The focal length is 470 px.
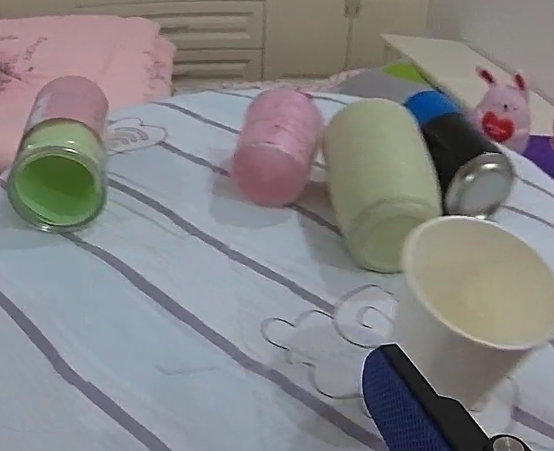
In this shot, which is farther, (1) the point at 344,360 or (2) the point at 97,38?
(2) the point at 97,38

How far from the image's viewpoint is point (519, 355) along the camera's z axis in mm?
156

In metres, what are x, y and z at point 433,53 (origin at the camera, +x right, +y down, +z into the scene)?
(0.609, -0.621, 1.620)

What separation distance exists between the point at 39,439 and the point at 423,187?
10.08 inches

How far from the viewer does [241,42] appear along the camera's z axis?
1.999m

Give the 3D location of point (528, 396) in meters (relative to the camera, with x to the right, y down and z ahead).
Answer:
(0.149, 0.095, 0.232)

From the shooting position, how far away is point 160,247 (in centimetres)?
30.4

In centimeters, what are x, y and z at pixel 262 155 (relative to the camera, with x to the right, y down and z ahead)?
(-0.9, -4.8, 32.5)

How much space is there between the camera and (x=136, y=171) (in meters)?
0.370

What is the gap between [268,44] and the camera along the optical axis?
2.030 metres

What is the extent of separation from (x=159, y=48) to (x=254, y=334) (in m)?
1.353

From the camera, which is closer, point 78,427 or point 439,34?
point 78,427

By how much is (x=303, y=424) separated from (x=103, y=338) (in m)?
0.116

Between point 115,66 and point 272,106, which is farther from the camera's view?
point 115,66

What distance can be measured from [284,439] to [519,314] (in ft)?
0.398

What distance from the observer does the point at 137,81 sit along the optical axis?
1.060 meters

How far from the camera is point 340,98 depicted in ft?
1.703

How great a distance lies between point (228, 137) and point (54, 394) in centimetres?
28.2

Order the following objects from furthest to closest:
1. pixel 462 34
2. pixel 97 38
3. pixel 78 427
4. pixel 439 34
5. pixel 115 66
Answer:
pixel 439 34 → pixel 462 34 → pixel 97 38 → pixel 115 66 → pixel 78 427

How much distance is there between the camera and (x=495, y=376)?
166mm

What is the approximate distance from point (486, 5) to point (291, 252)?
5.883ft

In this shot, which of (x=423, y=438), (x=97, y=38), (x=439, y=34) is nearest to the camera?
(x=423, y=438)

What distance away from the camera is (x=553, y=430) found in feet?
0.701
